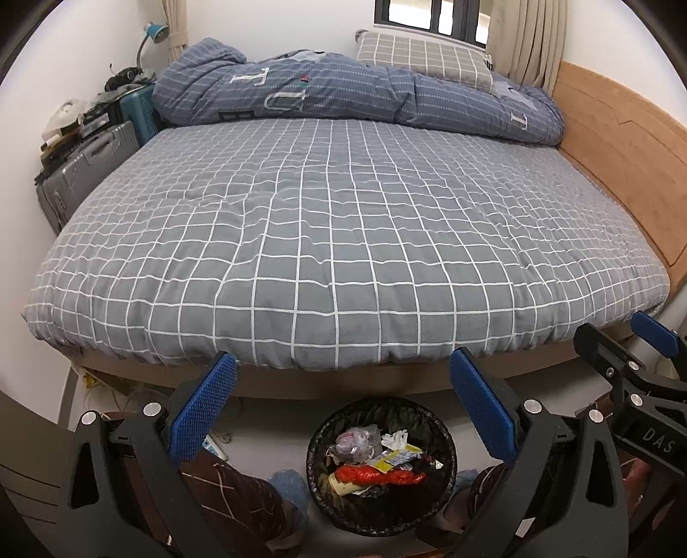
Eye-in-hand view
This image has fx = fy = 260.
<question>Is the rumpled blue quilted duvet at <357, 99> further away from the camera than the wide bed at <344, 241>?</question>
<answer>yes</answer>
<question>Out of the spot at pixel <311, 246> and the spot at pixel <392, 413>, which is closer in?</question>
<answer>The spot at pixel <311, 246>, it seems.</answer>
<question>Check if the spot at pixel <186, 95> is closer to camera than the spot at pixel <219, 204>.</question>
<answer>no</answer>
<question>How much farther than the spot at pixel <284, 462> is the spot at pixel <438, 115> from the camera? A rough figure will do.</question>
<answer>My estimate is 21 cm.</answer>
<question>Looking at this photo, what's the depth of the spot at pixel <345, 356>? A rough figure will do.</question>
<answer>The camera is 29 cm from the spot at pixel <345, 356>.</answer>
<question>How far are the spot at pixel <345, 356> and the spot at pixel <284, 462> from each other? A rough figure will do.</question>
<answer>I get 52 cm.</answer>
